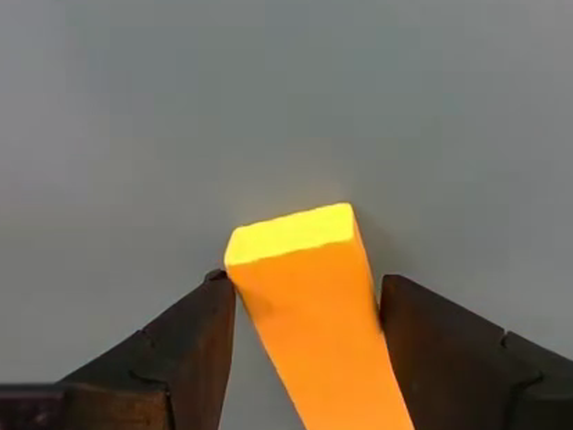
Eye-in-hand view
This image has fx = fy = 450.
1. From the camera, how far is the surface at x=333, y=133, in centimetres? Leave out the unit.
9.7
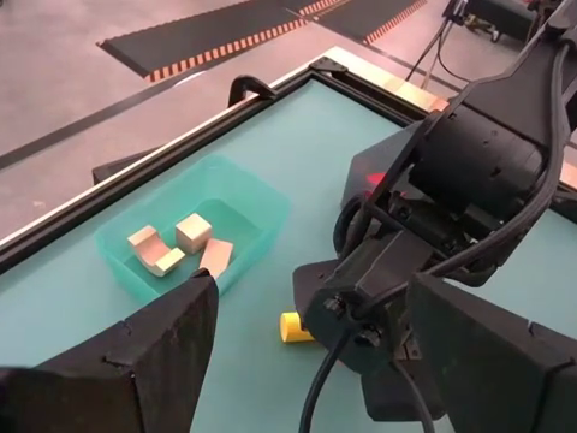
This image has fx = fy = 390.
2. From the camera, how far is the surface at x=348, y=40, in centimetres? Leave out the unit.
287.9
